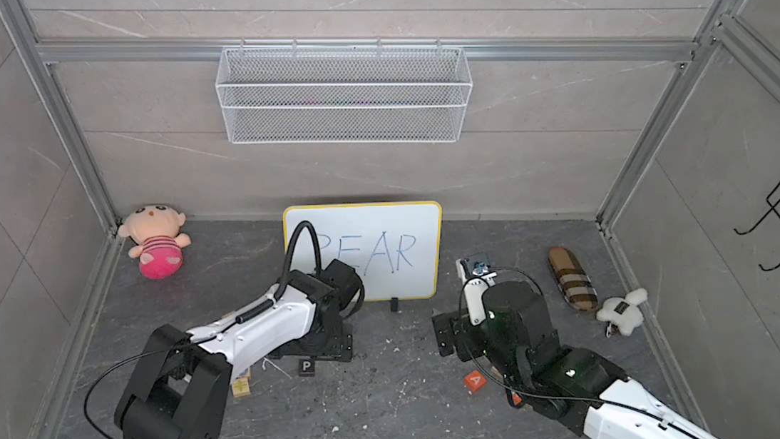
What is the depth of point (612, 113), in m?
1.057
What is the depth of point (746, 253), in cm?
86.3
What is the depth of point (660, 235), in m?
1.112
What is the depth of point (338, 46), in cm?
90.6
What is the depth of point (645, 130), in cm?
107.8
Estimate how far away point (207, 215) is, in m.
1.265
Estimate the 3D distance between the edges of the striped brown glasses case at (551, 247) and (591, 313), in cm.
16.7
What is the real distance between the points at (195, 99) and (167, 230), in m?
0.285
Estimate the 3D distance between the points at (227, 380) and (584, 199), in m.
1.044
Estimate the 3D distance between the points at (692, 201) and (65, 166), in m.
1.259
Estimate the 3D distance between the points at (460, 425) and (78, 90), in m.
0.958
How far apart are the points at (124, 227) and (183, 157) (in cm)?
20.1
